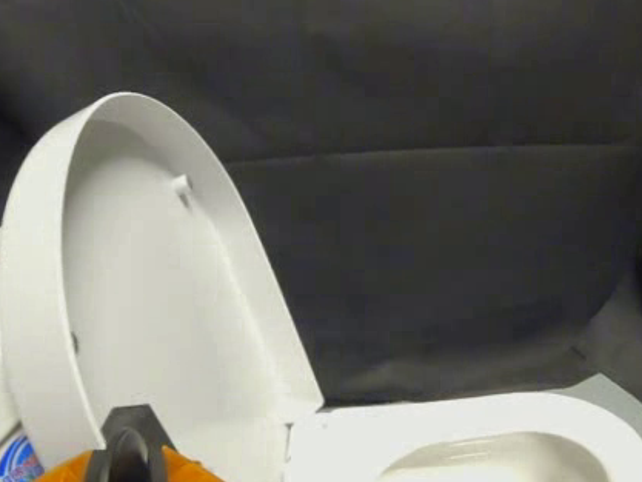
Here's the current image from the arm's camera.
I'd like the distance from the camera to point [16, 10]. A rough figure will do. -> 63 cm
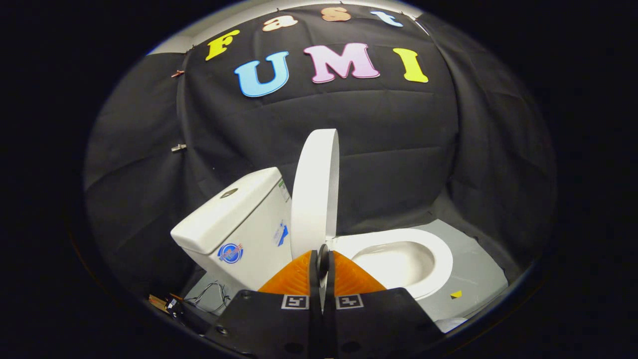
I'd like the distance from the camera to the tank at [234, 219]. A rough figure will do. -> 25 cm
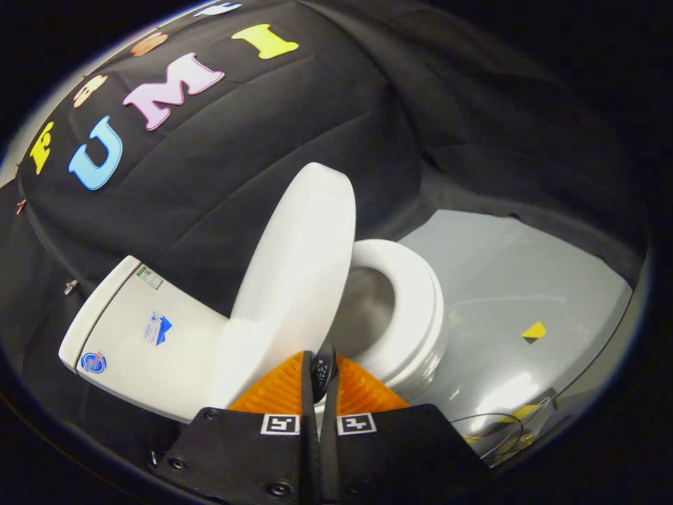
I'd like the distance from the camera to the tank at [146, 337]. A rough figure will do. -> 30 cm
